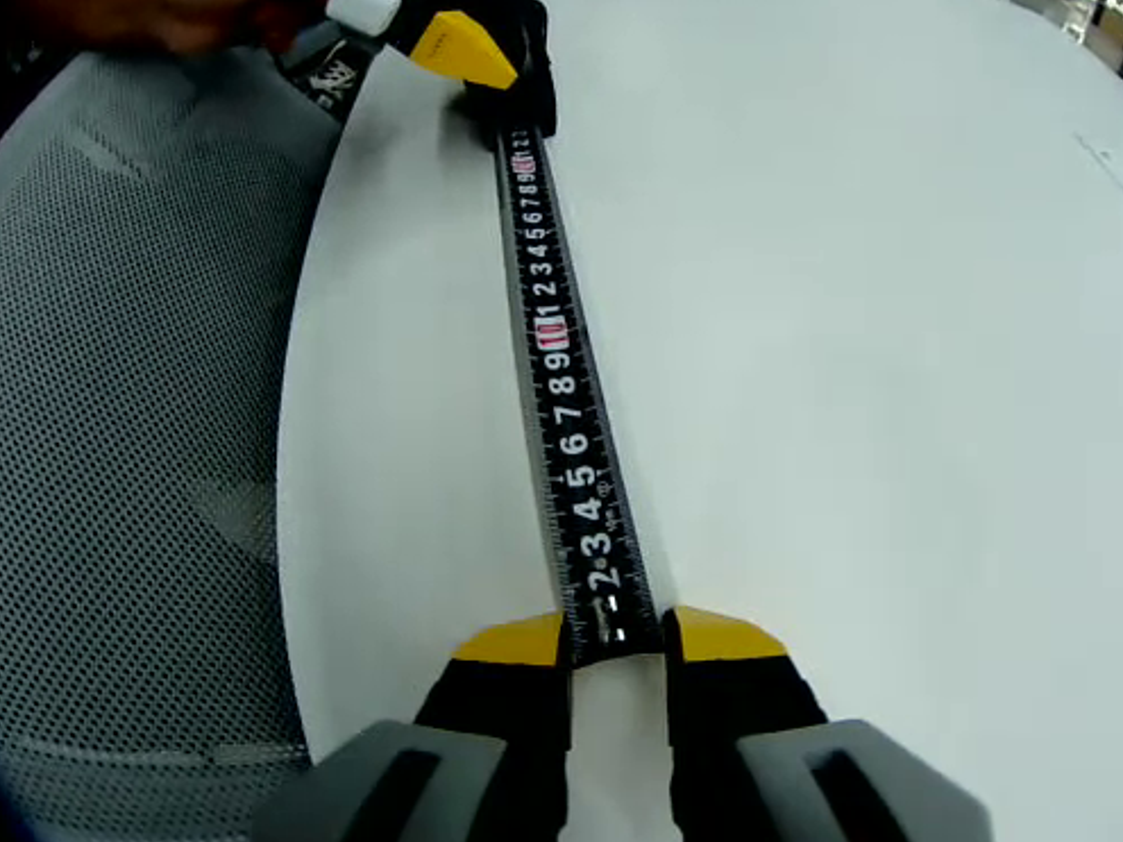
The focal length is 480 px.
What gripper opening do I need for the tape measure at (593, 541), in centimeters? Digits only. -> 2.4
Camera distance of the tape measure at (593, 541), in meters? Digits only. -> 0.127
